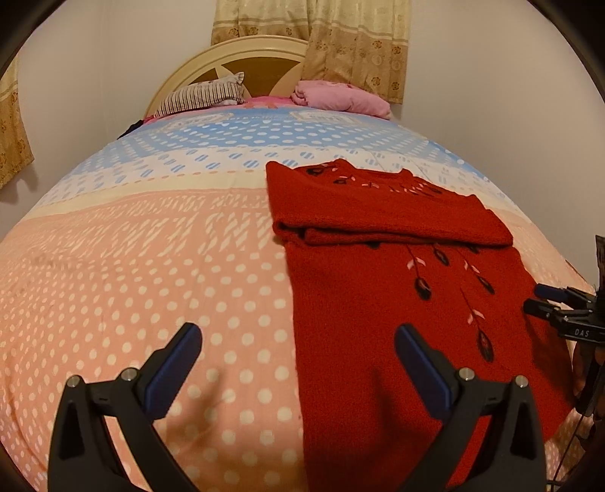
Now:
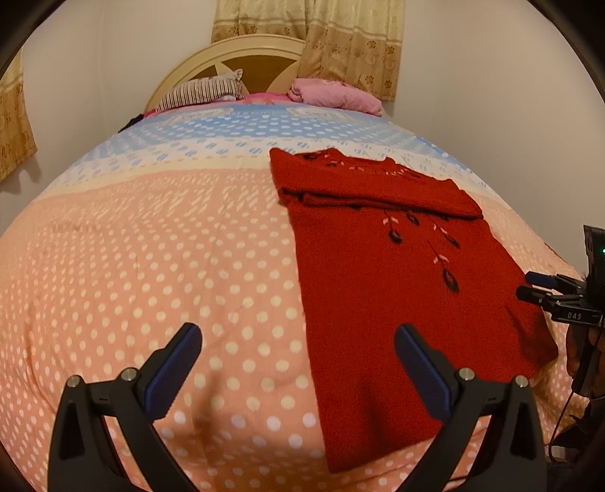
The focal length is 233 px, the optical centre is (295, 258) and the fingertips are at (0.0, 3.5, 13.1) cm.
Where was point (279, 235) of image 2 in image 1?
[272, 293]
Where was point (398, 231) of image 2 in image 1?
[425, 278]
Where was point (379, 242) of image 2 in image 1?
[402, 298]
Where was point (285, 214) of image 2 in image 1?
[281, 257]
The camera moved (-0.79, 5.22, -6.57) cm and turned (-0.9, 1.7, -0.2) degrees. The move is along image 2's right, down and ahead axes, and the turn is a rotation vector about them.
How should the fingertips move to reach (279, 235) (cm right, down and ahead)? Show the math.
Same point in image 1: (272, 293)
Lens distortion: small
Corrected for the turn = (272, 293) rotated by (0.9, -1.7, 0.2) degrees = (265, 289)
Parallax in y = 289 - 235 = 54 px
Pixels from centre = 289 - 258 = 31 px
Depth = (focal length * move down - pixels from centre * move ahead) / parallax = (233 * 5.22 - 31 * (-6.57)) / 54 = (1216.26 - (-203.67)) / 54 = 1419.93 / 54 = 26.3 cm
Right of the camera = (x - centre x) * depth / focal length = (279 - 295) * 26.3 / 233 = -1.8 cm
Down from the camera = (y - centre y) * depth / focal length = (235 - 258) * 26.3 / 233 = -2.6 cm
From the fingertips = (right, down, depth) - fingertips = (-1.8, -2.6, 26.3) - (0.0, 3.5, 13.1) = (-1.8, -6.1, 13.2) cm
Would the fingertips close on that exact spot? no
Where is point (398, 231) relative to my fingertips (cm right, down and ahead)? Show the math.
Same point in image 1: (425, 278)
Lens distortion: too large to triangulate
Depth ≈ 27.6 cm
Right of the camera ≈ 13.2 cm
Down from the camera ≈ -3.6 cm
From the fingertips = (right, down, depth) - fingertips = (13.2, -3.6, 27.6) - (0.0, 3.5, 13.1) = (13.2, -7.1, 14.5) cm
Would the fingertips close on that exact spot? no
